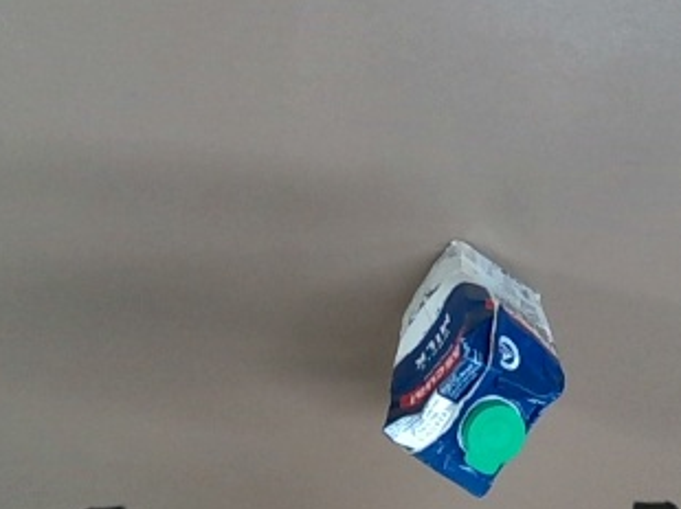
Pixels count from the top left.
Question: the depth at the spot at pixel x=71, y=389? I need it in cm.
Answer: Around 66.2 cm.

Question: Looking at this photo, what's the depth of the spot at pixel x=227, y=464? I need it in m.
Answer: Around 0.662 m.

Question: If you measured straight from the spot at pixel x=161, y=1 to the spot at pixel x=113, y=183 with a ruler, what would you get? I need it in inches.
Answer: Around 5.2 in.

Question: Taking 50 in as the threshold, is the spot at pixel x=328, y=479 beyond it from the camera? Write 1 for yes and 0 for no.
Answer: 0

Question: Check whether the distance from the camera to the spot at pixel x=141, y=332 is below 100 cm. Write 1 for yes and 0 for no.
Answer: 1

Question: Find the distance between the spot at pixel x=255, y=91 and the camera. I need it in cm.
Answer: Around 59.8 cm.

